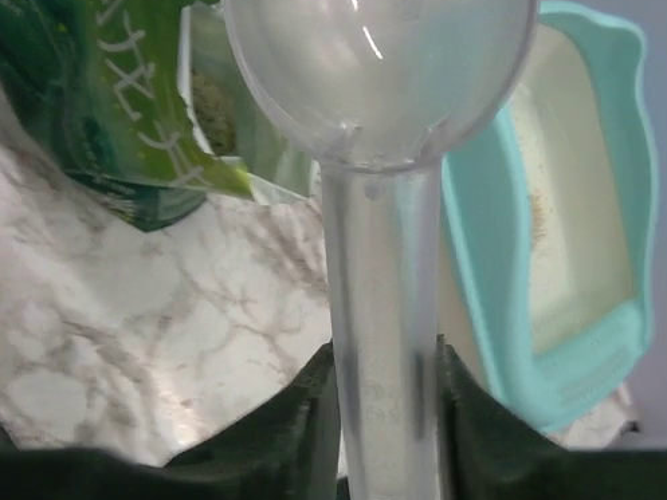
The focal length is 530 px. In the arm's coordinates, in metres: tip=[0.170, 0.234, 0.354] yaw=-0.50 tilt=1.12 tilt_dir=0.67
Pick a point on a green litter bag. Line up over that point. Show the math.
Green litter bag: pixel (81, 32)
Spot straight below the gripper: (133, 348)
Error right in the image ≈ -0.062 m
Error up in the image ≈ 0.169 m
Image right, in the arm's axes = (cos(yaw), sin(yaw)) = (cos(-0.50), sin(-0.50)) = (0.878, -0.479)
Image up, in the arm's axes = (-sin(yaw), cos(yaw)) = (0.479, 0.878)
Move = error right × image right + error up × image up = -0.062 × (0.878, -0.479) + 0.169 × (0.479, 0.878) = (0.027, 0.178) m
Target = tip + move = (0.170, 0.234) + (0.027, 0.178) = (0.197, 0.412) m
Distance to move = √(0.027² + 0.178²) = 0.180 m
Lined up already (within 0.02 m)? 0.180 ≥ 0.02, so no
